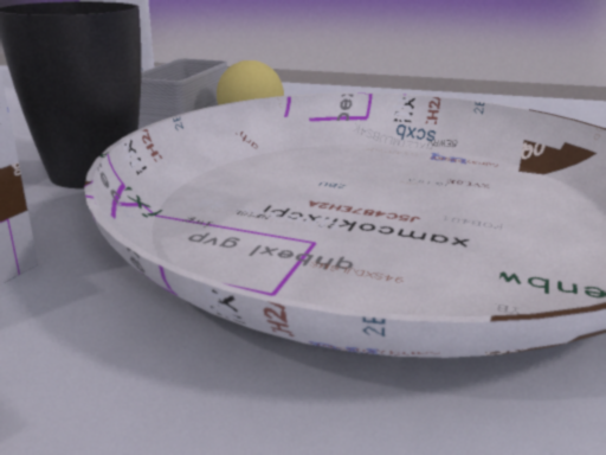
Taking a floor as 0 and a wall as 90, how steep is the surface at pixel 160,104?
90 degrees
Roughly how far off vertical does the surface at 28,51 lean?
4 degrees
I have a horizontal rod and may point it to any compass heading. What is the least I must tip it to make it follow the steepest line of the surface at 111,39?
87 degrees
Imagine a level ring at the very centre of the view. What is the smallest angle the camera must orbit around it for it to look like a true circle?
65 degrees
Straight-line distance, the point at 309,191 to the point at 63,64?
12.1 cm
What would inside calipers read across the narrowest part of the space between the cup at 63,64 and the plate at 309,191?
1.4 cm
